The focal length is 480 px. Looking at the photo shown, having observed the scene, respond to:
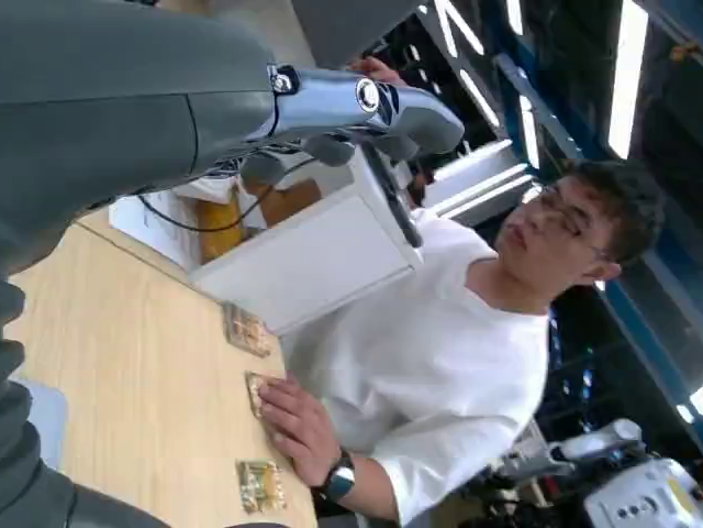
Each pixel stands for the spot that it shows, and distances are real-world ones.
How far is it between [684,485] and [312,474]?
1598mm

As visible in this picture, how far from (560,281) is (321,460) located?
47.7 centimetres

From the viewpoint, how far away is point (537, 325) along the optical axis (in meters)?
0.834

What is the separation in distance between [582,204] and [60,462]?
72.9 centimetres

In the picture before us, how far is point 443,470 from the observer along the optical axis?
0.717m

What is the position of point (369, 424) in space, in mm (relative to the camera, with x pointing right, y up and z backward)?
(30, -274, -815)

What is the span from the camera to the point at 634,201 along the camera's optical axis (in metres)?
0.698

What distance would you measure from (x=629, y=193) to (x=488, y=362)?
0.333 metres

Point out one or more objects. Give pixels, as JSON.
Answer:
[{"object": "cards", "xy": [247, 328]}]

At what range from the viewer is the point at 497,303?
0.840m

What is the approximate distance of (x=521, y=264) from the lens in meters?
0.802

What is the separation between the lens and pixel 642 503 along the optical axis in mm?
1613

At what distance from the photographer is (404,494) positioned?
68.7 cm

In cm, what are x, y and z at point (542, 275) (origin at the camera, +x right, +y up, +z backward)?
(31.2, -1.9, -79.0)

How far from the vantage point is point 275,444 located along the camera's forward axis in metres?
0.582
